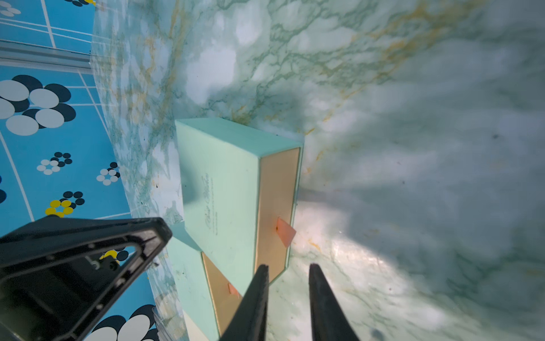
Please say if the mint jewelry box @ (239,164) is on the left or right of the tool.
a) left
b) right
a
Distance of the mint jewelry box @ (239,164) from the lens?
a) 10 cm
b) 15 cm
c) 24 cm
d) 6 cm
a
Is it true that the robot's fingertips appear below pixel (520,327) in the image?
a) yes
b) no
b
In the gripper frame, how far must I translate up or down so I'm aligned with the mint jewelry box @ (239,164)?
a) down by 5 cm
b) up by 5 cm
b
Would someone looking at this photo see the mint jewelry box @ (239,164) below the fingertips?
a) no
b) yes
a
